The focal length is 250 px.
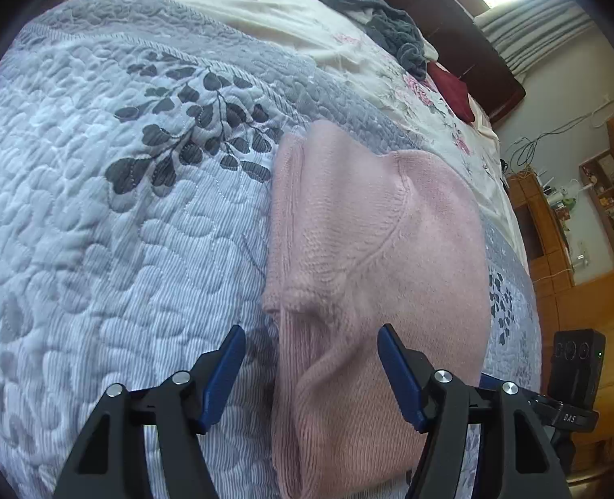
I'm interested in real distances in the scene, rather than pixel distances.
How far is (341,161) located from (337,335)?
0.124m

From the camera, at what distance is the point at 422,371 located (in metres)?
0.075

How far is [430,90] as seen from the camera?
0.719 meters

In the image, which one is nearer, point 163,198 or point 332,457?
point 332,457

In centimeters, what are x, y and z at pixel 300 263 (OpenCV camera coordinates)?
(-0.3, 0.7, 13.3)

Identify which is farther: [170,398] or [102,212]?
[102,212]

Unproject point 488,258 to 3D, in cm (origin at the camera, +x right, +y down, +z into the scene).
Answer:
(39.6, 1.3, 43.6)

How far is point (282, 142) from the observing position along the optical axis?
0.694 feet

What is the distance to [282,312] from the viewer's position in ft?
0.438

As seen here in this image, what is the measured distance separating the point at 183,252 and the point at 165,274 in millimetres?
18

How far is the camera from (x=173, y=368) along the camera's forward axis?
0.337 ft

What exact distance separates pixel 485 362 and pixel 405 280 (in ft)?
1.045

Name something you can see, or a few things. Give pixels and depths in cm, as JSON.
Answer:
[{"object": "pink knitted garment", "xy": [372, 247], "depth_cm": 14.9}, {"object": "grey quilted bedspread", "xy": [110, 231], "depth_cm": 10.7}, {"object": "dark red cloth", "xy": [452, 90], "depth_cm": 86.1}, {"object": "cream floral sheet", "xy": [396, 74], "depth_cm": 58.2}]

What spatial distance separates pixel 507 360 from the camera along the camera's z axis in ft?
1.100

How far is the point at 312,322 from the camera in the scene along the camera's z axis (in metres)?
0.127

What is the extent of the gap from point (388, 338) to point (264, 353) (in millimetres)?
73

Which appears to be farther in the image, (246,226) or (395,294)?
(246,226)

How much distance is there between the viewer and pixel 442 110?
2.257 feet
